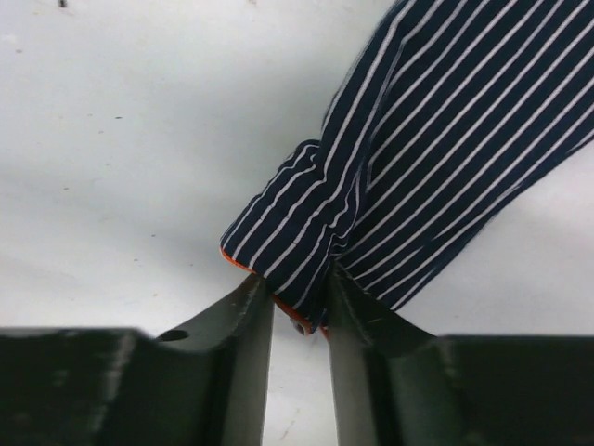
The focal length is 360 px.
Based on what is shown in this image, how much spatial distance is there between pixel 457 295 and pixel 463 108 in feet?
0.291

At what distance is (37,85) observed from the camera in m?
0.122

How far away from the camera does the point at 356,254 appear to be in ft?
0.473

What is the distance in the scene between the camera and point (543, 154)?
0.451ft

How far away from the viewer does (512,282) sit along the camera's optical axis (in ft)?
0.569

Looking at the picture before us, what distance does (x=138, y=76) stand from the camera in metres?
0.124

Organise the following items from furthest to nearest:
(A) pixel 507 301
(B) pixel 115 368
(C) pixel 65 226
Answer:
(A) pixel 507 301
(C) pixel 65 226
(B) pixel 115 368

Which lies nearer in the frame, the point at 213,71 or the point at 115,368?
the point at 115,368

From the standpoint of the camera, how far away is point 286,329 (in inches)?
6.73

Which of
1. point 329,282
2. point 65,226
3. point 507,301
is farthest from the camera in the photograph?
point 507,301

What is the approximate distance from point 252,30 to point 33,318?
14.9cm

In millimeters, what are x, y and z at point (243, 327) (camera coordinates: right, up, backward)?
(-13, -22, -80)

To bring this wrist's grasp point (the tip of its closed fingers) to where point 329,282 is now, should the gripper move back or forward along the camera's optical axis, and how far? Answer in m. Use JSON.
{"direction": "back", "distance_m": 0.031}

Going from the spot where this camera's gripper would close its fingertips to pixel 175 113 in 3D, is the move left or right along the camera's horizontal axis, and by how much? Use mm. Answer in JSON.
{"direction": "left", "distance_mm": 44}

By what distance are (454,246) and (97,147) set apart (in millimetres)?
143

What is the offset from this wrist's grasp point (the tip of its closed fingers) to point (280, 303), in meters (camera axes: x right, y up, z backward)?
(-0.006, -0.010, 0.024)

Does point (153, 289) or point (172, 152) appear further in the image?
point (153, 289)

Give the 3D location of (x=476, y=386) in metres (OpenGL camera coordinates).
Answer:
(0.015, -0.014, -0.031)

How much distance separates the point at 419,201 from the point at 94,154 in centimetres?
12.3

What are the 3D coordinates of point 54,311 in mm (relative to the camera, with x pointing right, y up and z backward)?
(-107, -37, -155)

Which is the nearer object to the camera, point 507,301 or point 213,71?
point 213,71

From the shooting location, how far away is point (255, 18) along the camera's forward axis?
0.396 ft

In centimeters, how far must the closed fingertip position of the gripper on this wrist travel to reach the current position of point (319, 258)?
2.5

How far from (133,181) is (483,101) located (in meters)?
0.132

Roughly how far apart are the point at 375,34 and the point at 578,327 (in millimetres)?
182

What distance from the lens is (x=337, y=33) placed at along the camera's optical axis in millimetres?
125

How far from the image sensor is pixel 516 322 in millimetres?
183
